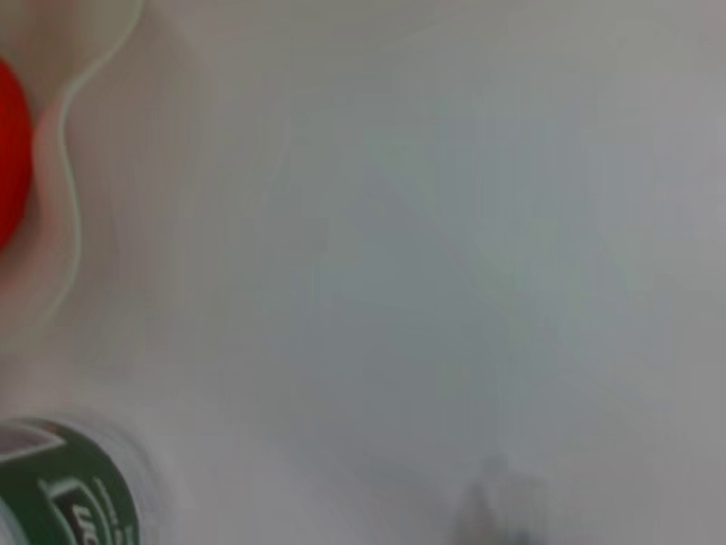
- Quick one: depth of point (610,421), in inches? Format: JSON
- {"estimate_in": 7.7}
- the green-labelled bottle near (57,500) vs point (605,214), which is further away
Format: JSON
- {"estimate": "point (605,214)"}
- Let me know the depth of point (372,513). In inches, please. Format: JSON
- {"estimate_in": 7.6}
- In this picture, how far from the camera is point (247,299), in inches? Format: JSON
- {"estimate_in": 7.9}
